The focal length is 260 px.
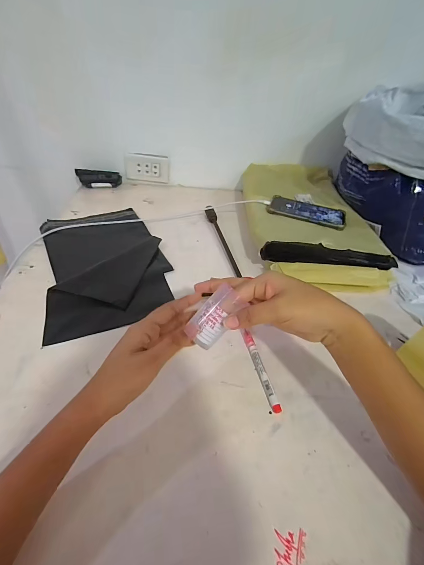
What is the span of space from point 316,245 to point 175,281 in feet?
0.890

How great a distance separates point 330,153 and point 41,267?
2.572ft

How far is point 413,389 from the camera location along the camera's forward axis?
0.237m

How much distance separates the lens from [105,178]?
0.715 m

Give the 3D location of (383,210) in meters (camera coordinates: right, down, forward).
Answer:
(0.366, -0.153, 0.560)

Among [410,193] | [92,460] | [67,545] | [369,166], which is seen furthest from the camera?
[369,166]

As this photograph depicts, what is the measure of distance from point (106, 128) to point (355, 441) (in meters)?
0.846

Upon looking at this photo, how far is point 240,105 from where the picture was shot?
2.153 ft

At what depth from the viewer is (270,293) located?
25.6 centimetres

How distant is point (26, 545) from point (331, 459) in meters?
0.298

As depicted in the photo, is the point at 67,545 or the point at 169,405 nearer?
the point at 67,545

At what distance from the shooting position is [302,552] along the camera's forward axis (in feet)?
0.773

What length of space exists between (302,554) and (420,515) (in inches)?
5.07

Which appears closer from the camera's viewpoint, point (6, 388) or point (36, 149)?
point (6, 388)

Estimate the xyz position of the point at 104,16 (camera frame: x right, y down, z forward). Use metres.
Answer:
(-0.231, -0.574, 0.566)

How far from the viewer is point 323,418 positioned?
32.5cm

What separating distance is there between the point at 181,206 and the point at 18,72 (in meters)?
0.472

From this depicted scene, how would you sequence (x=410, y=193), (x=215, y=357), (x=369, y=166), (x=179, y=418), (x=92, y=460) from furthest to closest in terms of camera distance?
1. (x=369, y=166)
2. (x=410, y=193)
3. (x=215, y=357)
4. (x=179, y=418)
5. (x=92, y=460)

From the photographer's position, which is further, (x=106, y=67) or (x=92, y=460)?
(x=106, y=67)

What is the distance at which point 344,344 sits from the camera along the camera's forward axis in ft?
0.802

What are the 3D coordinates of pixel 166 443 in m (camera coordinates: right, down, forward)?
(-0.050, 0.177, 0.287)

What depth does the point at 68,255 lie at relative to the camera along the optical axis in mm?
501

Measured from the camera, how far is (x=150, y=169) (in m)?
0.757
